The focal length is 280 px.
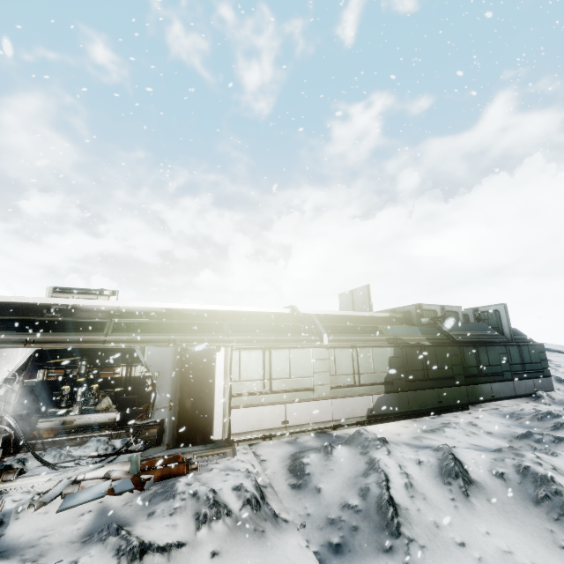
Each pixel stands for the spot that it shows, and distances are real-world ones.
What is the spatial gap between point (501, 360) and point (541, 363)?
351 centimetres

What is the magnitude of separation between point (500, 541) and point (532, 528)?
921mm

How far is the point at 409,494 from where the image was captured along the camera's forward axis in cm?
587

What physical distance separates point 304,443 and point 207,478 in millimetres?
3569

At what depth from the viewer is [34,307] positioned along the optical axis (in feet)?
30.6

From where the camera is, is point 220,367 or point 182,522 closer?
point 182,522

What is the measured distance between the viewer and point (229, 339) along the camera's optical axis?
9.54m

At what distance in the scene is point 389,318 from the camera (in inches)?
611

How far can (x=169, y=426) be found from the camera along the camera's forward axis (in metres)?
7.76

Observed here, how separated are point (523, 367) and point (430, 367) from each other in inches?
271

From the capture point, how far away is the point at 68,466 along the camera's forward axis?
21.4 feet

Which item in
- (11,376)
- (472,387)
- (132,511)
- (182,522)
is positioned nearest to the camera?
(182,522)

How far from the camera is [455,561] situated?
4.62 m

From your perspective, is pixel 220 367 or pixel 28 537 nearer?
pixel 28 537

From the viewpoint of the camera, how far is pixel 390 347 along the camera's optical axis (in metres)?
11.6

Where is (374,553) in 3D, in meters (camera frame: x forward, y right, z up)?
(4.77, 1.57, -4.59)

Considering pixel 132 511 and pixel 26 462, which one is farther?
pixel 26 462

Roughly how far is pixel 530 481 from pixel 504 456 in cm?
102

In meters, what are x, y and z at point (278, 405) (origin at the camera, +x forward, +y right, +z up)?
(9.21, -0.10, -4.04)

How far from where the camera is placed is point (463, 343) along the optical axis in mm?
13836

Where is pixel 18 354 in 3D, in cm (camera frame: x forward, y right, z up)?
(650, -609, -168)

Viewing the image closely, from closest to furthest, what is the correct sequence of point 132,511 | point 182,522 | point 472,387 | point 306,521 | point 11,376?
1. point 182,522
2. point 132,511
3. point 306,521
4. point 11,376
5. point 472,387

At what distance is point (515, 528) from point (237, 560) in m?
5.24
